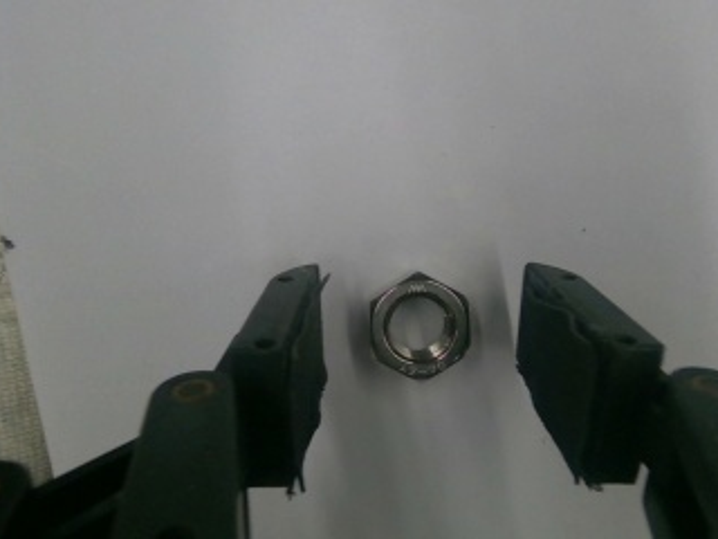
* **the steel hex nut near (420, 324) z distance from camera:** 114 millimeters
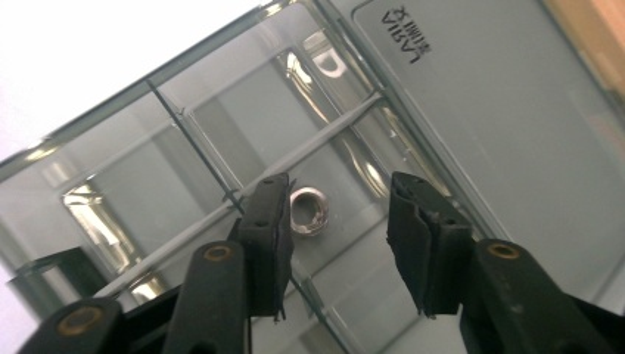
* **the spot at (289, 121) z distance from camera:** 150 millimeters
